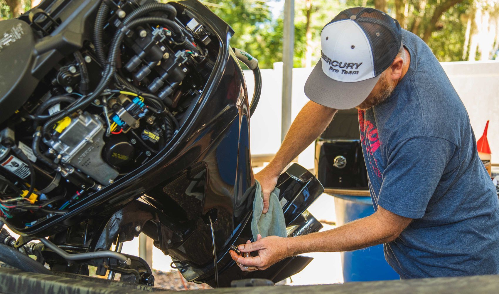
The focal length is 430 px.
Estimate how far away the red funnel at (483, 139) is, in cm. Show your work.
Opposite edges: (488, 120), (490, 154)
True size ~ 21.1 cm
Size in the image = sqrt((490 - 488)**2 + (154 - 120)**2) = 34 px
Distance = focal length * true size / size in the image = 430 * 21.1 / 34 = 266.9 cm
